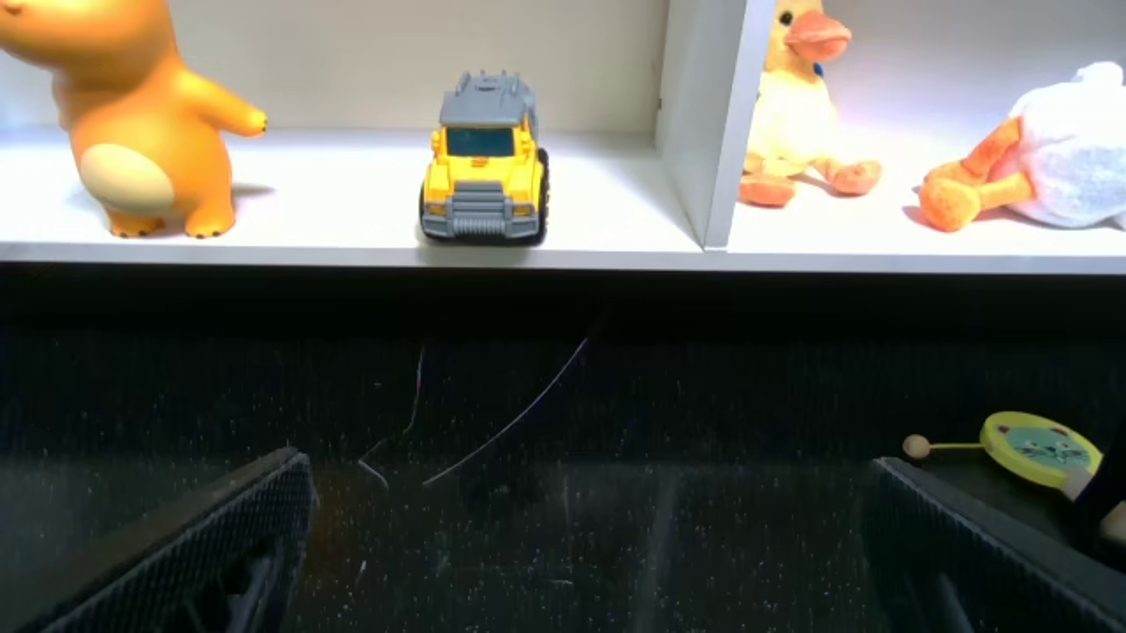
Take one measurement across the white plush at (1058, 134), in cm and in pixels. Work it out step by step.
Real size ≈ 7.7 cm
Edge pixels: (1058, 85), (1058, 225)
Apparent size = 225 − 85 = 140 px
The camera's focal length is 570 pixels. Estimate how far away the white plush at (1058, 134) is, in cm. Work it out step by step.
Depth = focal length × real size / apparent size = 570 × 7.7 / 140 = 31.4 cm
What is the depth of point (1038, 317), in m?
0.438
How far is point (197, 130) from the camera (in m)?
0.283
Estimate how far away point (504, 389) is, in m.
0.351
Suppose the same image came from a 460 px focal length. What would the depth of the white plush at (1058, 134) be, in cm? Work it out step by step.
Depth = focal length × real size / apparent size = 460 × 7.7 / 140 = 25.3 cm
